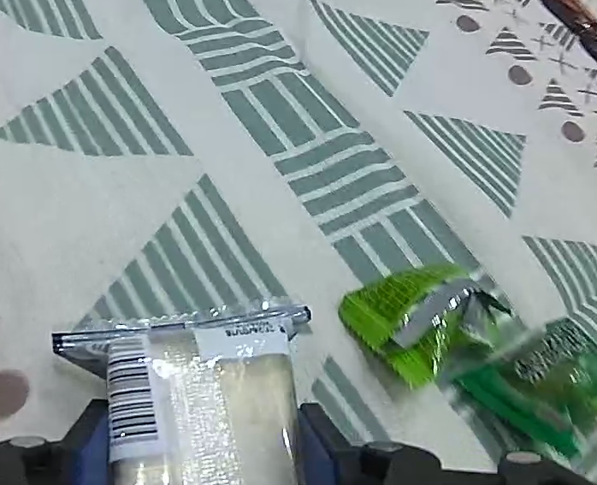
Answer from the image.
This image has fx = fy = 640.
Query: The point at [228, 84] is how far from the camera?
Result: 27.8 centimetres
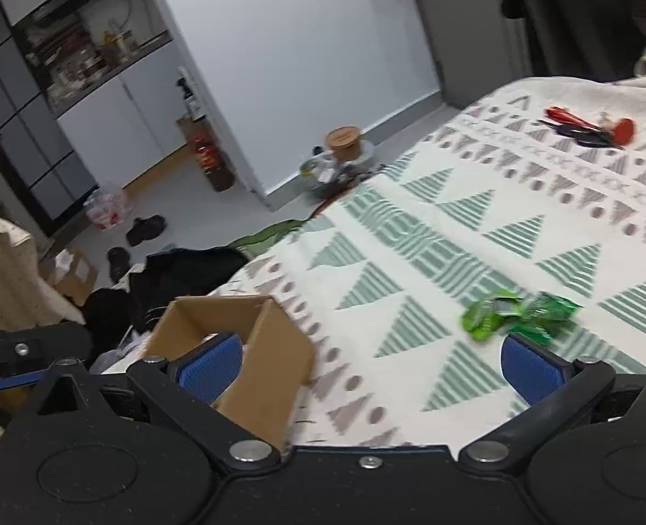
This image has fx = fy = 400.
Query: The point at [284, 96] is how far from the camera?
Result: 140.5 centimetres
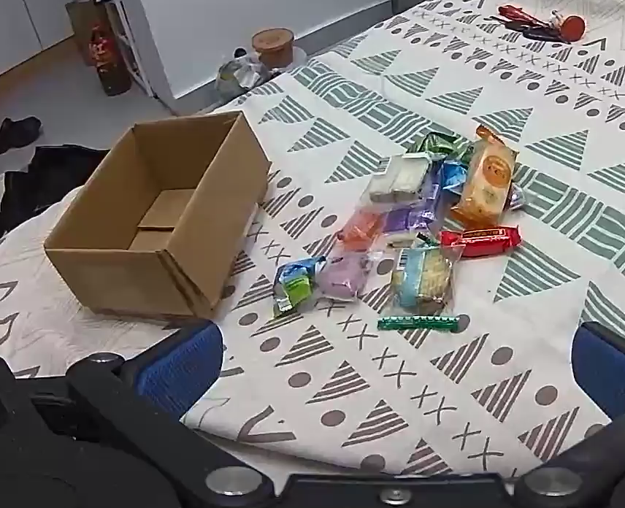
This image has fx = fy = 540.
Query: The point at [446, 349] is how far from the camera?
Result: 40.0 centimetres
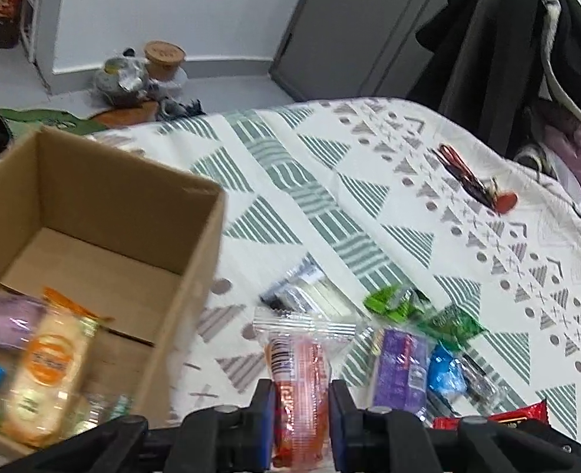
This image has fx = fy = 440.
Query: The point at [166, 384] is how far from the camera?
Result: 22.4 centimetres
